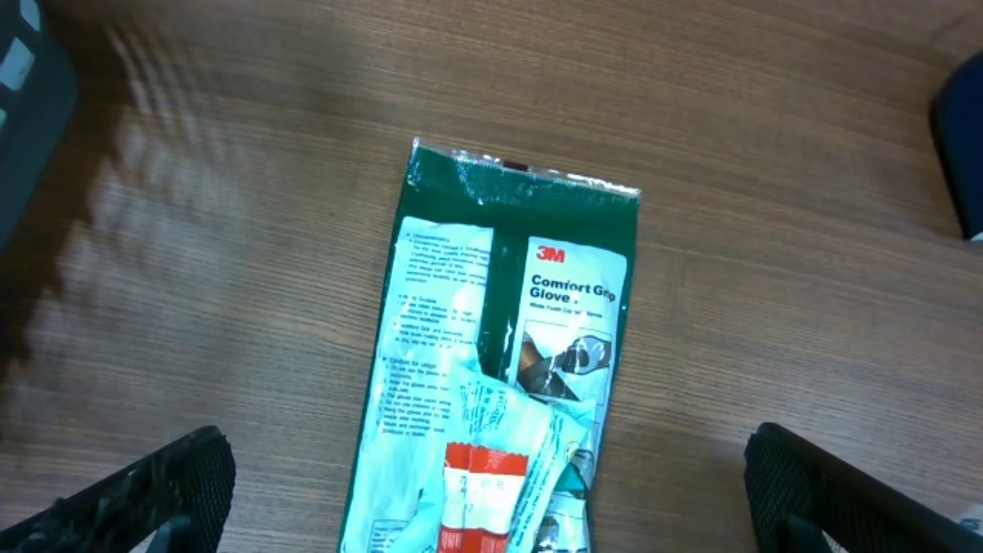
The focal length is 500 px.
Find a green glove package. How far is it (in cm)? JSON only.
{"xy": [503, 312], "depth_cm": 26.8}
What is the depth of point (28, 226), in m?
0.254
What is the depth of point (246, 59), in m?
0.285
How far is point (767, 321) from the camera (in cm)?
30.4
